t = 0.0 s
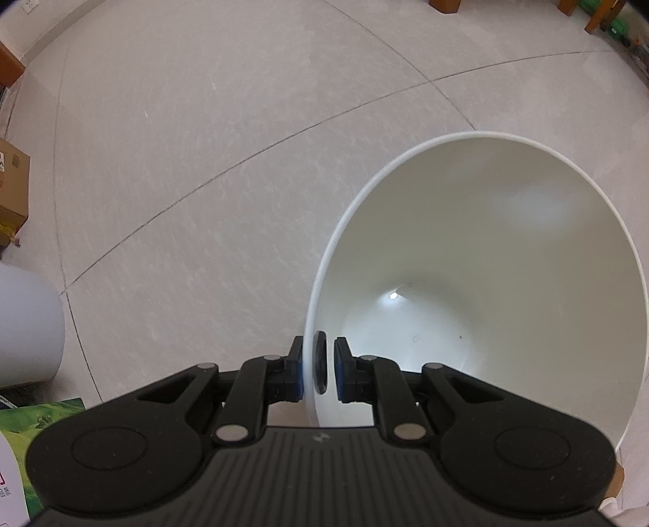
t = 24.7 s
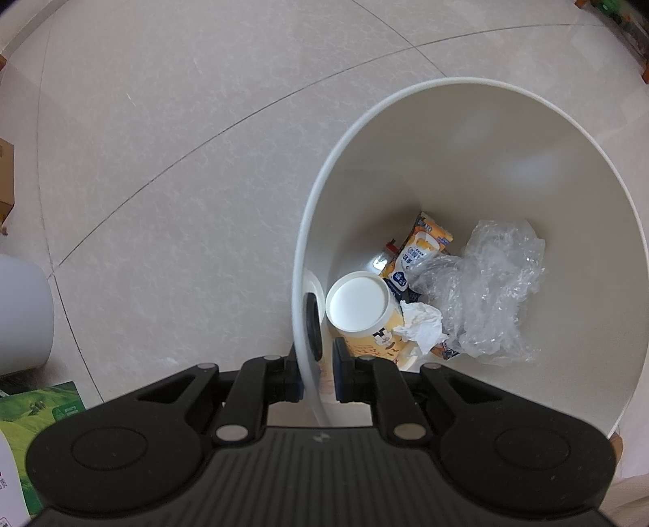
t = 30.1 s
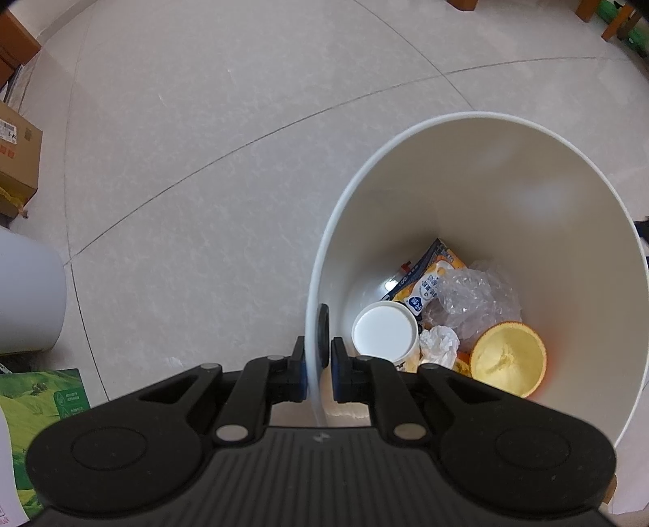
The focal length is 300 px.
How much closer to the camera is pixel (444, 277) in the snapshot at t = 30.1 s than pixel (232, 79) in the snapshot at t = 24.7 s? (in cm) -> 15.1
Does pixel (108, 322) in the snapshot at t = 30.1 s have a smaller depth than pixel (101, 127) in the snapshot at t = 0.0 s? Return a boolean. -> True
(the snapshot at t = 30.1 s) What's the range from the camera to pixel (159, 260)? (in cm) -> 41.2
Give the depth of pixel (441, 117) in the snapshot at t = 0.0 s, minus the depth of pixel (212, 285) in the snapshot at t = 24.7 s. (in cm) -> 6.1
